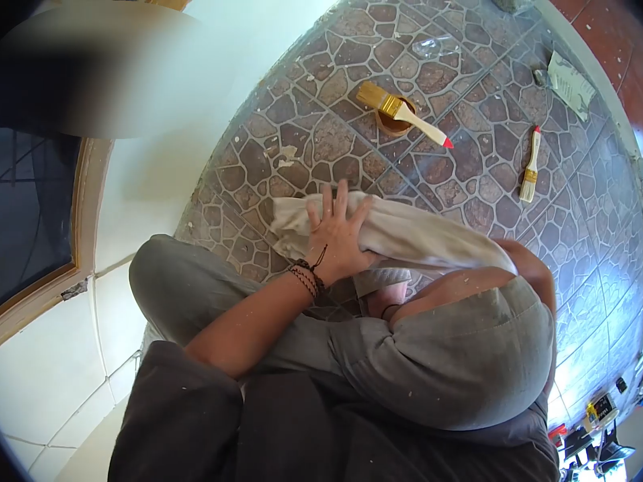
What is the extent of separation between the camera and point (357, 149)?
43.4 centimetres

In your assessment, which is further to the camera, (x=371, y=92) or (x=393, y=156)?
(x=393, y=156)

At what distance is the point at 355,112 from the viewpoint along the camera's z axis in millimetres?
411

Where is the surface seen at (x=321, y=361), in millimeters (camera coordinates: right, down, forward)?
(-1, 160, 302)

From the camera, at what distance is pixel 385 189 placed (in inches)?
17.49

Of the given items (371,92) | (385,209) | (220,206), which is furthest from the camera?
(220,206)

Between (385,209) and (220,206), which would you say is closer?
(385,209)

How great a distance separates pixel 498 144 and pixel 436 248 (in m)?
0.263

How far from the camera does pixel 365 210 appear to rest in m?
0.380

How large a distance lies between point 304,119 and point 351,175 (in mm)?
144

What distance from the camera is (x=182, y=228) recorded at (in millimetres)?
590

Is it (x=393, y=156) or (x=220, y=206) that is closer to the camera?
(x=393, y=156)

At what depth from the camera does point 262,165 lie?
0.484 m

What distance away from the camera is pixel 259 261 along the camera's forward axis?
0.566 m

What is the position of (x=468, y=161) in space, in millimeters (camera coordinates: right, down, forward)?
(271, -149, 385)

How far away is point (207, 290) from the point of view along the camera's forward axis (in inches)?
11.33

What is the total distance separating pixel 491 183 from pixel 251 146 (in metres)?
0.489

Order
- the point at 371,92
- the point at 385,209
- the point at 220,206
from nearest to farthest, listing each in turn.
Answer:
the point at 371,92, the point at 385,209, the point at 220,206

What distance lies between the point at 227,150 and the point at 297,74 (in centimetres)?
22.1

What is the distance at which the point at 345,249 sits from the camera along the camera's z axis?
1.166ft

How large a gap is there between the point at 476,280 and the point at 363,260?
0.228m

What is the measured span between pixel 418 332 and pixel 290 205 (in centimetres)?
35.8

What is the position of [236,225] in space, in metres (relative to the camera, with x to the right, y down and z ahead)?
(-0.195, -0.036, 0.546)
